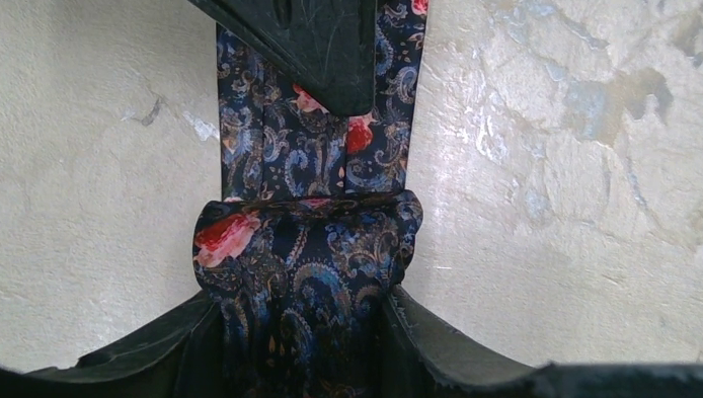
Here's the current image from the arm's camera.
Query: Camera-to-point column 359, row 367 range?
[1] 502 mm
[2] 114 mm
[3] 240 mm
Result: [2] 114 mm
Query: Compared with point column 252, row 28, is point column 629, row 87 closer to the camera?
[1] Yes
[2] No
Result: [2] No
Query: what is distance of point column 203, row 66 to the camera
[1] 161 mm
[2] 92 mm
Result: [1] 161 mm
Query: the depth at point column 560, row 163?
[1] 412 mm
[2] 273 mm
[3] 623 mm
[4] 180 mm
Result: [4] 180 mm
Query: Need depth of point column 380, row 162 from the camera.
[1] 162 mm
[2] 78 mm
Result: [1] 162 mm
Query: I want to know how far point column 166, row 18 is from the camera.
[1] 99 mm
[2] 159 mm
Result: [2] 159 mm
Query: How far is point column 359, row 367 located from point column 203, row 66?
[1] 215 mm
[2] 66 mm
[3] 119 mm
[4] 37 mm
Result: [3] 119 mm
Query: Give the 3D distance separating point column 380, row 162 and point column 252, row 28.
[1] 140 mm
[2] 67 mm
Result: [2] 67 mm
